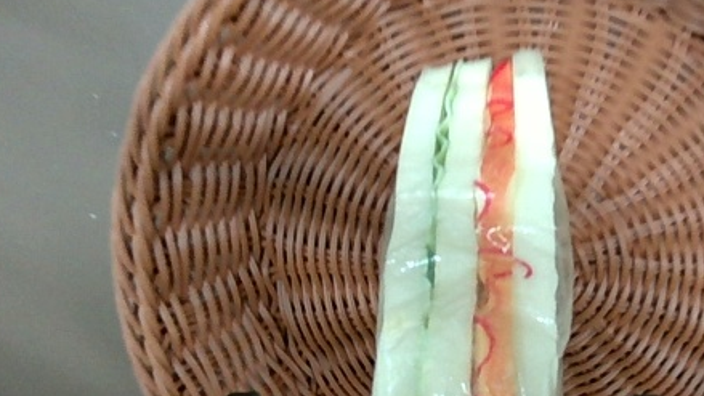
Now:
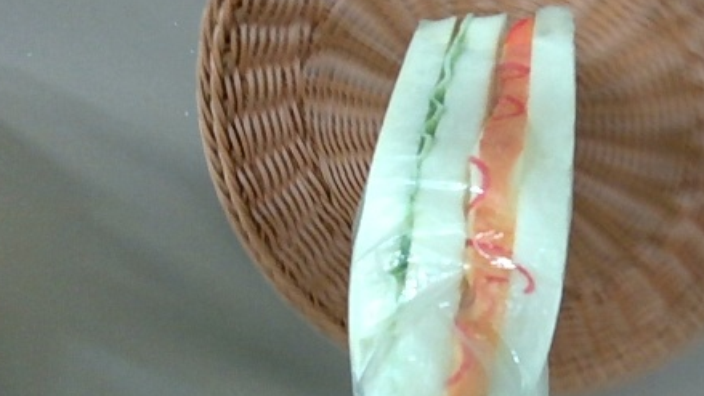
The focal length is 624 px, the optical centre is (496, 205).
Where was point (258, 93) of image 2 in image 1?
[205, 198]
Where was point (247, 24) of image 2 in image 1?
[203, 103]
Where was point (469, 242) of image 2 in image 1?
moved
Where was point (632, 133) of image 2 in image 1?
[702, 278]
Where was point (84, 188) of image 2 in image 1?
out of view
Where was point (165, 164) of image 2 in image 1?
[51, 283]
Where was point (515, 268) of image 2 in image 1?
moved
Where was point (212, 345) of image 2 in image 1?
out of view
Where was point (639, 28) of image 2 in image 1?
out of view
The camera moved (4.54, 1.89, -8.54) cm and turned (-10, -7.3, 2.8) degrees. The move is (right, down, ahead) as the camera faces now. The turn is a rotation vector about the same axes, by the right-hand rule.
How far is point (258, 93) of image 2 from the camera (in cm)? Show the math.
Same point in image 1: (205, 198)
Lens distortion: small
With the camera's turn undone = (205, 198) rotated by (10, 7.3, -2.8) degrees = (291, 103)
Shift in x = 291 − 258 = 33 px
Pixels from centre = 291 − 496 = -205 px
Depth = (focal length × move right − pixels from centre × move ahead) / shift = (624 × 4.54 − (-205) × (-8.54)) / 33 = (2832.96 − 1750.7) / 33 = 1082.26 / 33 = 32.8 cm
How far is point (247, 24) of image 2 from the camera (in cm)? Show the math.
Same point in image 1: (203, 103)
Lens distortion: small
With the camera's turn undone = (203, 103) rotated by (10, 7.3, -2.8) degrees = (278, 8)
Shift in x = 278 − 247 = 31 px
Pixels from centre = 278 − 496 = -218 px
Depth = (focal length × move right − pixels from centre × move ahead) / shift = (624 × 4.54 − (-218) × (-8.54)) / 31 = (2832.96 − 1861.72) / 31 = 971.24 / 31 = 31.3 cm
